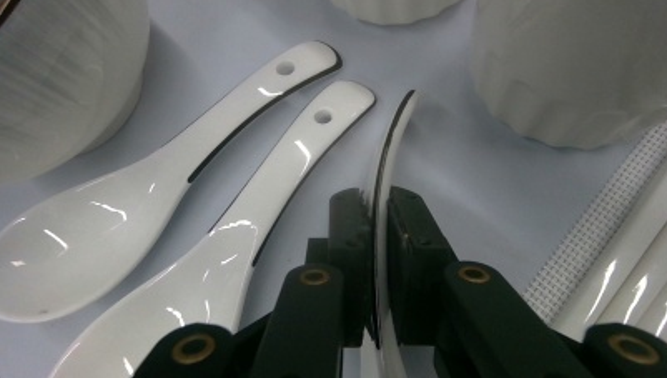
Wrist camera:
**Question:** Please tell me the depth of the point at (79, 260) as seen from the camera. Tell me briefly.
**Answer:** Estimated at 0.115 m.

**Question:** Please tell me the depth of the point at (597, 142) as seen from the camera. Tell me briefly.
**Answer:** Estimated at 0.098 m.

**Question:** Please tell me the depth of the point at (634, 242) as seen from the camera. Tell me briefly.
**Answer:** Estimated at 0.094 m.

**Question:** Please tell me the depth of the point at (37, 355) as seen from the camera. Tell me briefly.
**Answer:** Estimated at 0.124 m.

